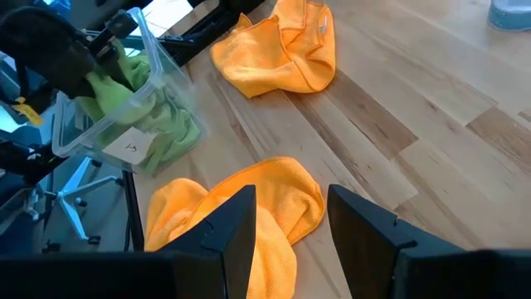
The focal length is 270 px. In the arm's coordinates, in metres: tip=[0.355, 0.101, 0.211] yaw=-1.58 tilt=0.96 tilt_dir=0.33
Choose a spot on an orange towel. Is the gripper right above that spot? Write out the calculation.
Orange towel: at (278, 191)
Spot straight below the gripper: (373, 262)
Error right in the image ≈ -0.101 m
Error up in the image ≈ 0.092 m
Image right, in the arm's axes = (cos(yaw), sin(yaw)) = (cos(-1.58), sin(-1.58)) = (-0.009, -1.000)
Image up, in the arm's axes = (-sin(yaw), cos(yaw)) = (1.000, -0.009)
Move = error right * image right + error up * image up = -0.101 * (-0.009, -1.000) + 0.092 * (1.000, -0.009) = (0.093, 0.100) m
New position = tip + move = (0.355, 0.101) + (0.093, 0.100) = (0.448, 0.201) m
Distance to move = sqrt(0.093^2 + 0.100^2) = 0.137 m
Lined up (within 0.02 m)? 0.137 >= 0.02, so no
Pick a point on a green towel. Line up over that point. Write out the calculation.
Green towel: at (113, 97)
Spot straight below the gripper: (373, 262)
Error right in the image ≈ -0.275 m
Error up in the image ≈ 0.202 m
Image right, in the arm's axes = (cos(yaw), sin(yaw)) = (cos(-1.58), sin(-1.58)) = (-0.009, -1.000)
Image up, in the arm's axes = (-sin(yaw), cos(yaw)) = (1.000, -0.009)
Move = error right * image right + error up * image up = -0.275 * (-0.009, -1.000) + 0.202 * (1.000, -0.009) = (0.204, 0.273) m
New position = tip + move = (0.355, 0.101) + (0.204, 0.273) = (0.559, 0.374) m
Distance to move = sqrt(0.204^2 + 0.273^2) = 0.341 m
Lined up to begin with (within 0.02 m)? 0.341 >= 0.02, so no
